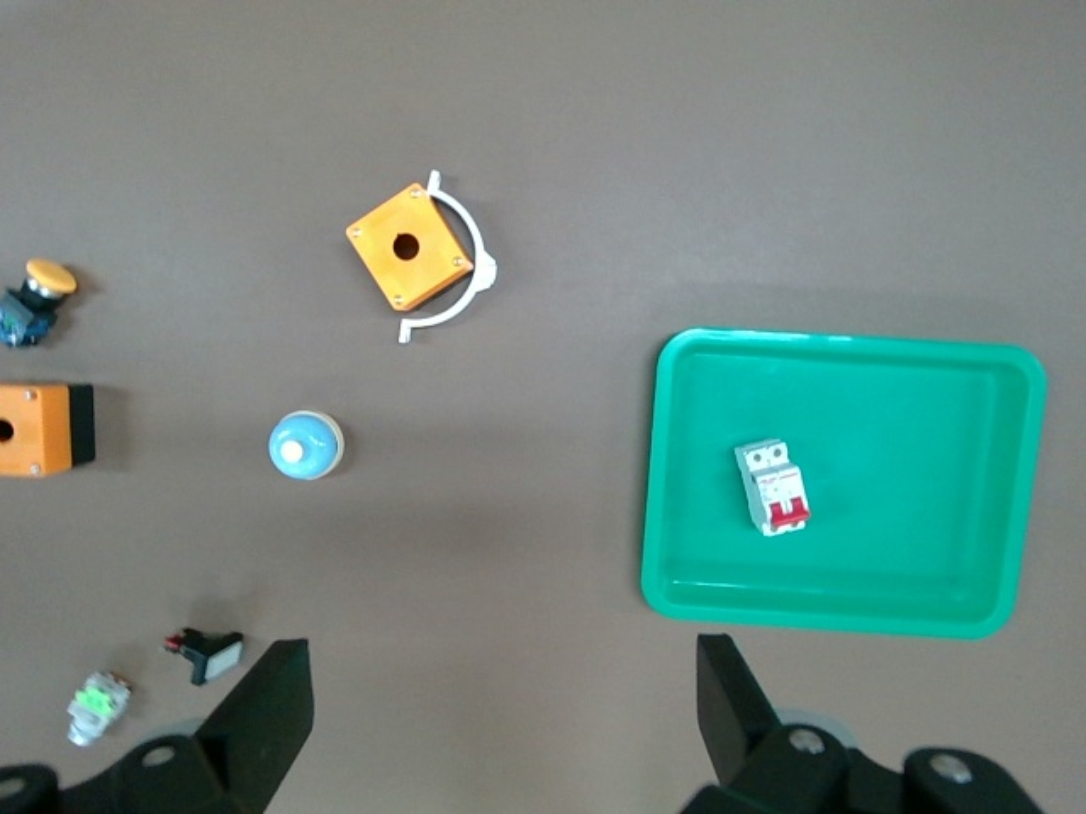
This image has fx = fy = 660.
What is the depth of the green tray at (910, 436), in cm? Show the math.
True span ≈ 32.7 cm
Edges: (650, 470), (1031, 494)
Apparent span = √((1031 − 650)² + (494 − 470)²) = 382 px
Distance = focal length × true span / apparent span = 660 × 32.7 / 382 = 56.5 cm
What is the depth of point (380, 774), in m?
0.657
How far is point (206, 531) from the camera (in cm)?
63.3
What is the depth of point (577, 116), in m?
0.572
